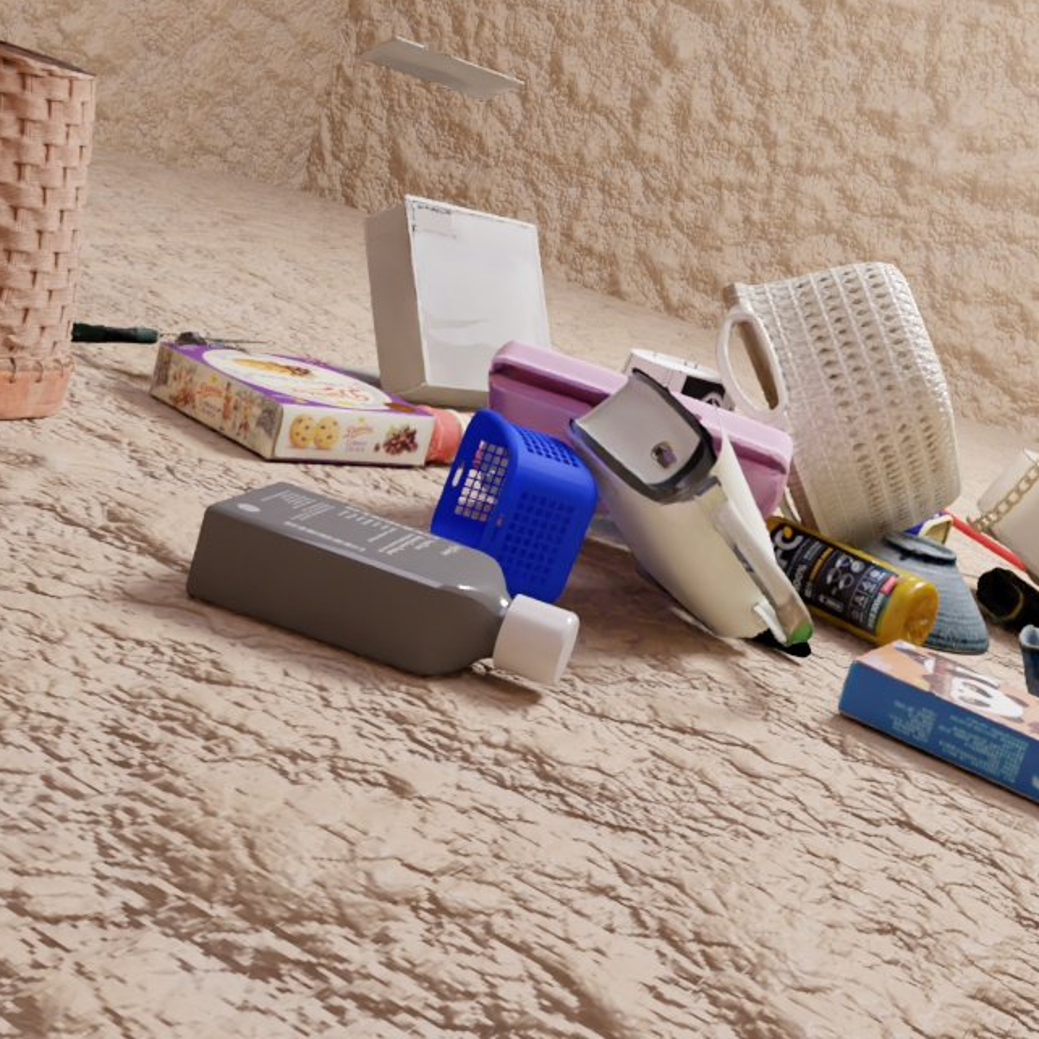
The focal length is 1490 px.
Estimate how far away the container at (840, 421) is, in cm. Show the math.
Opposite edges: (793, 276), (896, 531)
True span: about 20.4 cm
Apparent span = sqrt((896 - 793)^2 + (531 - 276)^2) = 275 px
Distance from the camera = focal length * true span / apparent span = 1490 * 20.4 / 275 = 110.5 cm
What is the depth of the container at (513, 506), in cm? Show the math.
Opposite edges: (566, 444), (507, 589)
True span: about 8.8 cm
Apparent span = sqrt((566 - 507)^2 + (589 - 444)^2) = 157 px
Distance from the camera = focal length * true span / apparent span = 1490 * 8.8 / 157 = 83.5 cm
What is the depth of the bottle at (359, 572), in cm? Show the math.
Opposite edges: (201, 525), (572, 653)
True span: about 18.7 cm
Apparent span = sqrt((572 - 201)^2 + (653 - 525)^2) = 392 px
Distance from the camera = focal length * true span / apparent span = 1490 * 18.7 / 392 = 71.1 cm
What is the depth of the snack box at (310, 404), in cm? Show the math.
Opposite edges: (150, 388), (433, 433)
True span: about 20.4 cm
Apparent span = sqrt((433 - 150)^2 + (433 - 388)^2) = 287 px
Distance from the camera = focal length * true span / apparent span = 1490 * 20.4 / 287 = 105.9 cm
